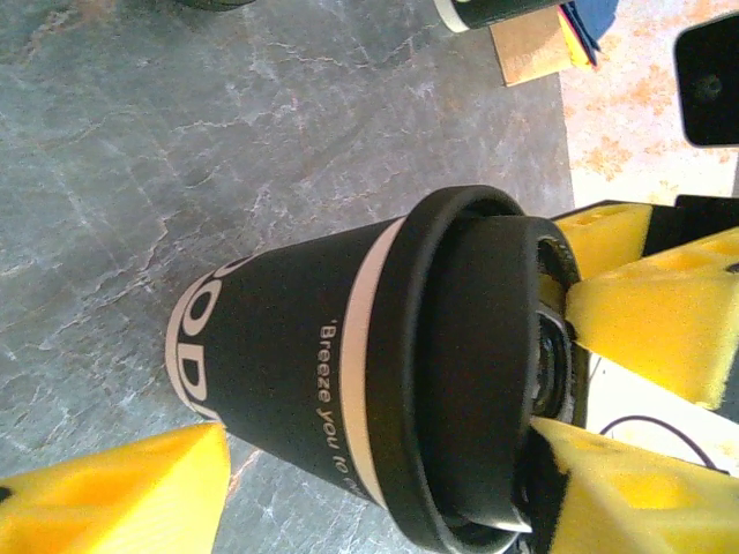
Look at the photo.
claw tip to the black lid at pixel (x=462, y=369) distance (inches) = 1
